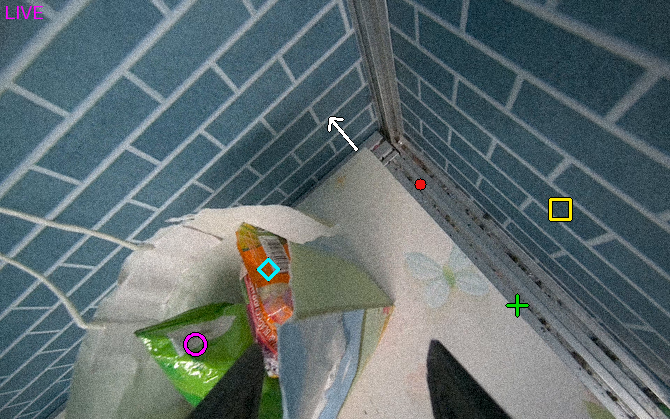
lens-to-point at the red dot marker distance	0.417 m
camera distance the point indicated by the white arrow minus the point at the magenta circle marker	0.209 m
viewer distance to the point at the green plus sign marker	0.320 m
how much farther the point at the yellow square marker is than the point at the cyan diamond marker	0.069 m
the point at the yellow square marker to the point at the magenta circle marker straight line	0.360 m
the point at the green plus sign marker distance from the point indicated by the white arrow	0.373 m
